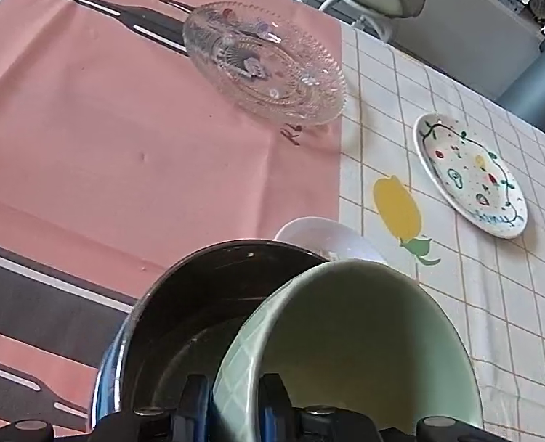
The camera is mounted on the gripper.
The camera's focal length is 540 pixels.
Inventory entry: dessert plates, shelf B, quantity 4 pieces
Operator: distance camera point 408,154
[m]
Robot: 0.49
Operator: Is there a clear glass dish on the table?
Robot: Yes, there is.
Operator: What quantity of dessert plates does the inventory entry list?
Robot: The entry lists 4 pieces.
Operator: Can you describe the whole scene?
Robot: A table with a pink and white patterned covering holds a clear glass dish and a white plate with small colourful designs. In front, a pale green bowl sits tilted against a larger dark-lined bowl, with black gripper parts along the bottom edge.
Operator: quick check: the painted plate at 471,174 or the point at 180,326 closer to cam?
Robot: point at 180,326
Operator: Which of these is closer to the viewer: point 302,191 or the green bowl at 354,348?
Robot: green bowl at 354,348
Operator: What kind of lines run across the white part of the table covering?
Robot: Thin crossing lines form a grid of squares on it.
